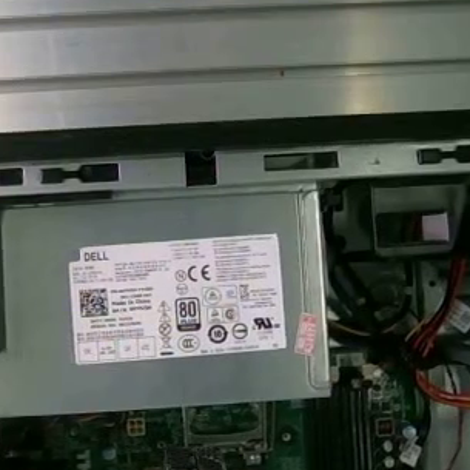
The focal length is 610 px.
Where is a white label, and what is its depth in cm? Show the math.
Position in the image: (176, 298)
Endpoints: (71, 306), (280, 292)
Apparent size = sqrt((280 - 71)^2 + (306 - 292)^2) = 209 px
Real size ≈ 7.7 cm
Depth = focal length * real size / apparent size = 610 * 7.7 / 209 = 22.5 cm
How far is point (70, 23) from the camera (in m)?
0.384
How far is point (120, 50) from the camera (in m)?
0.384
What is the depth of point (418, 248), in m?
0.230
